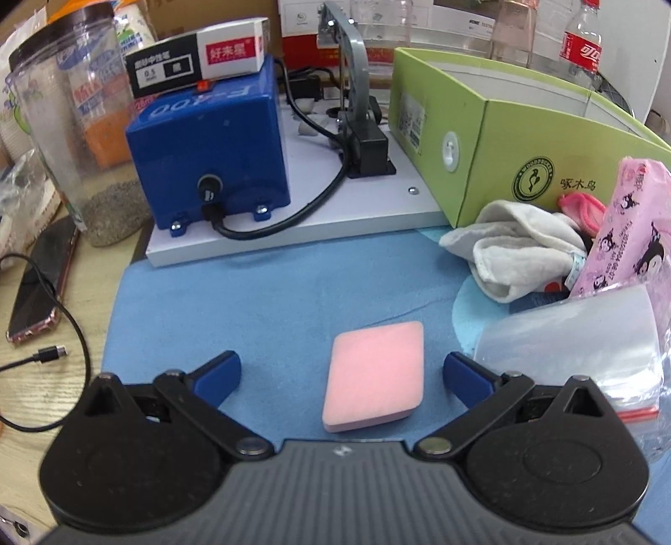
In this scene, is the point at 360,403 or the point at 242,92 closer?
the point at 360,403

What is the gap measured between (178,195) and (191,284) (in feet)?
0.189

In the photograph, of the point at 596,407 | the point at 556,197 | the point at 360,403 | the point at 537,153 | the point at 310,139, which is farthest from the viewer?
the point at 310,139

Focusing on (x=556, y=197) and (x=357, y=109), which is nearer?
(x=556, y=197)

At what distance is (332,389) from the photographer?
0.410ft

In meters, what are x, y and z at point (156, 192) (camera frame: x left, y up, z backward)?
(0.121, 0.056, -0.169)

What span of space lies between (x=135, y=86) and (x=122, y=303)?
0.155 m

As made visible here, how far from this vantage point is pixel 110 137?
166mm

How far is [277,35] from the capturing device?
30.1 centimetres

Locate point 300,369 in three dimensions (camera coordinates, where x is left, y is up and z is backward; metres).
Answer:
(0.022, -0.044, -0.148)

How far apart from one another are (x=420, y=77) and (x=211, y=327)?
216 millimetres

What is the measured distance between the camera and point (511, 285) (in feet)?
0.496

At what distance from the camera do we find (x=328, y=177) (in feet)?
0.738

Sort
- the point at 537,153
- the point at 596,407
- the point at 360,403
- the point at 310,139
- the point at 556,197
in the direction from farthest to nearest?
the point at 310,139 → the point at 556,197 → the point at 537,153 → the point at 360,403 → the point at 596,407

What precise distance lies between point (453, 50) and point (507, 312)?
0.338 meters

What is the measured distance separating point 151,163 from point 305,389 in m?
0.157

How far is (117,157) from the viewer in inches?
7.06

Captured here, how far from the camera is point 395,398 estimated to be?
0.121m

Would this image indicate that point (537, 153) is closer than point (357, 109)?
Yes

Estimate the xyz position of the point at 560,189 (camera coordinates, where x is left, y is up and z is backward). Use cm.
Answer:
(-14.7, 6.2, -17.1)

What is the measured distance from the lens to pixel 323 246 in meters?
0.199

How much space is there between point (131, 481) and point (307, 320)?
0.423ft

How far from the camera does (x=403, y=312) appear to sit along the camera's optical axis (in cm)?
16.9
